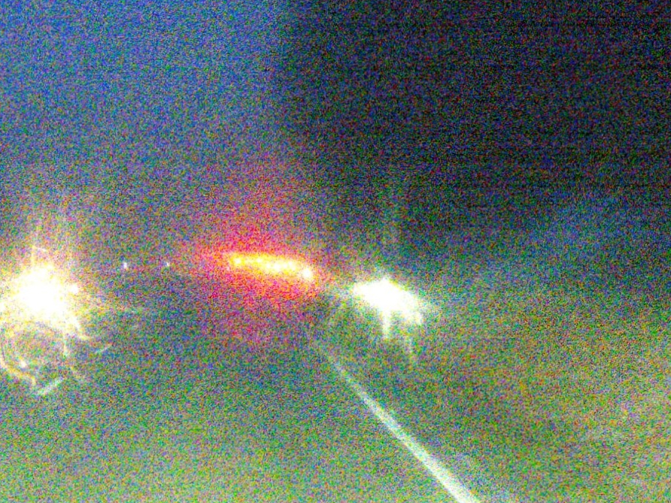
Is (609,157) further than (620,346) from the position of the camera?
Yes

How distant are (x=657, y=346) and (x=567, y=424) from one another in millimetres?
1781

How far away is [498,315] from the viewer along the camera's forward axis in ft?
116

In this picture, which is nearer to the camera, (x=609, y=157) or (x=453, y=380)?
(x=453, y=380)

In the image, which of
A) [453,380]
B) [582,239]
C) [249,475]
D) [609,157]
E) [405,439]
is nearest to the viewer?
[249,475]

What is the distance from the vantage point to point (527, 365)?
26.9 metres

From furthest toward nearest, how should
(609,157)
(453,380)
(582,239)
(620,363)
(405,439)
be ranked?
(609,157) > (582,239) > (453,380) > (620,363) > (405,439)

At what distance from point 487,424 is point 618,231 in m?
15.0

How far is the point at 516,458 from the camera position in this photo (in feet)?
57.5

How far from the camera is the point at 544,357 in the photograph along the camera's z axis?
26.8 metres

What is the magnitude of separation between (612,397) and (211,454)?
11.2 feet

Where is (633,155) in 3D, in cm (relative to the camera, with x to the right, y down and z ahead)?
(429, -138, 3756)

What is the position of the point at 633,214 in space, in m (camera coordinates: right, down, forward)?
(4.19, -0.51, 36.75)

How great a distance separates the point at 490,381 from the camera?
90.3ft

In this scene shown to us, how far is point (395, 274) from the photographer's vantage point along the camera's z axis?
38.5m

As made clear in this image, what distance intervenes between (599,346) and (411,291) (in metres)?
13.2

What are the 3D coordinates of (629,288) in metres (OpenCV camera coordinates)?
(3.24, 0.41, 28.75)

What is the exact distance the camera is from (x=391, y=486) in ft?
55.9

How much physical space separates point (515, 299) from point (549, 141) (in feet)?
42.0

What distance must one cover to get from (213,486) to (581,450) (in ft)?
9.65

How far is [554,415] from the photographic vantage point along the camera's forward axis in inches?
851

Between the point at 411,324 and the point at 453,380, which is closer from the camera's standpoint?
the point at 453,380

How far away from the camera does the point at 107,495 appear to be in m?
16.4
